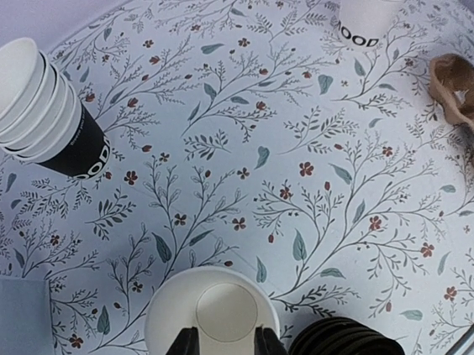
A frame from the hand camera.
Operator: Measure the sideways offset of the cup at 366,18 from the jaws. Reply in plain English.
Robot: To be in line with the cup at 366,18, the fingertips should slide 168 mm to the right.
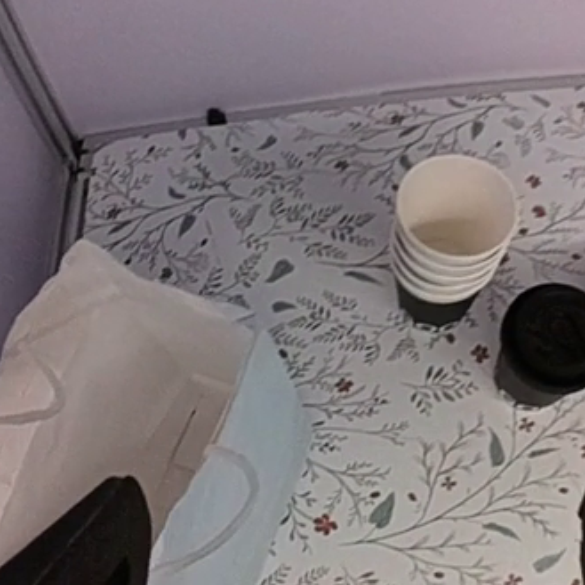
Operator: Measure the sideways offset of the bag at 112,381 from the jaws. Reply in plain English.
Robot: To be in line with the bag at 112,381, the fingertips should slide 174 mm to the left.
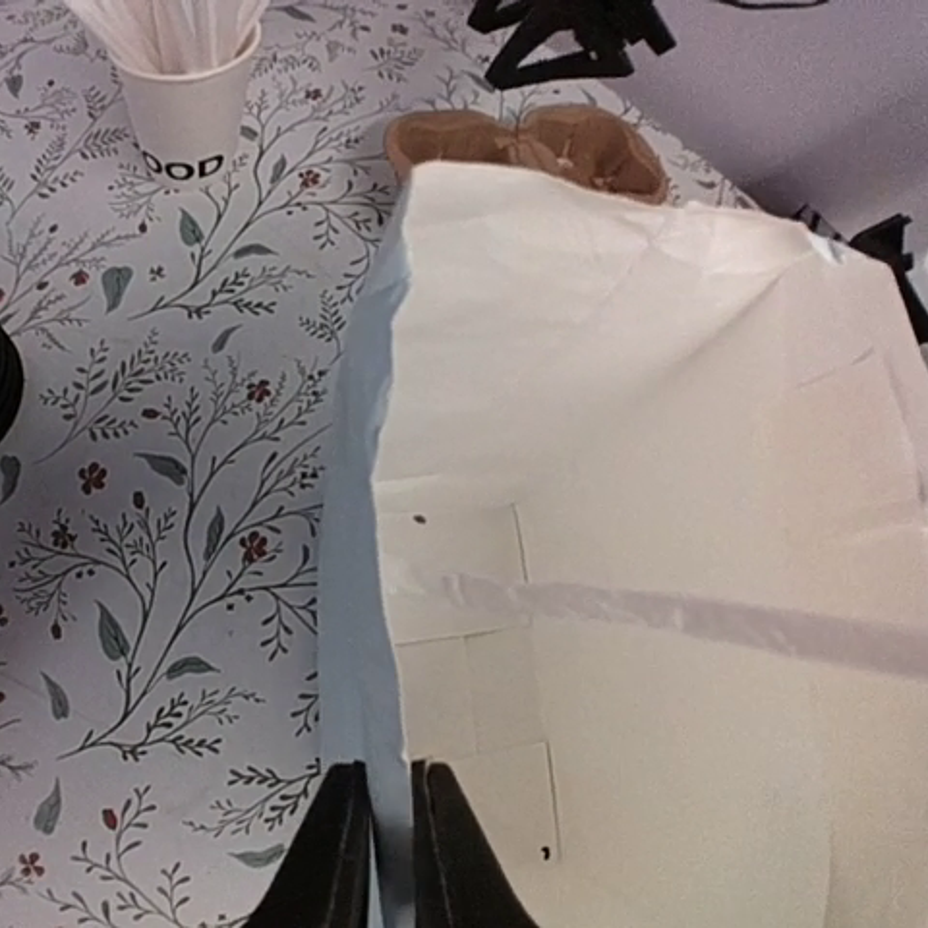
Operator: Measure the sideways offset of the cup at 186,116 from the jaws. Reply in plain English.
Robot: To be in line with the cup at 186,116, the fingertips should slide 116 mm to the left.
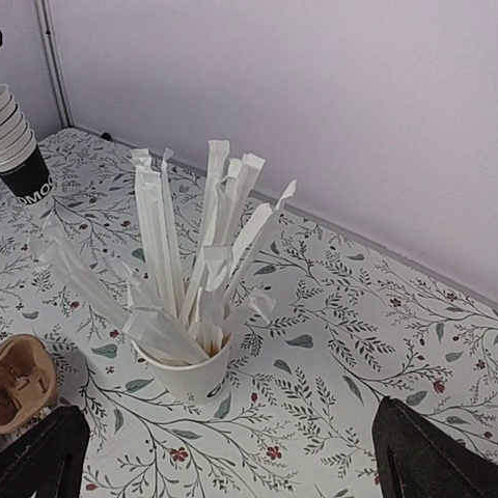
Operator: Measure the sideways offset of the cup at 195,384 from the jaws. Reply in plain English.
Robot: To be in line with the cup at 195,384, the fingertips should slide 25 mm to the left.
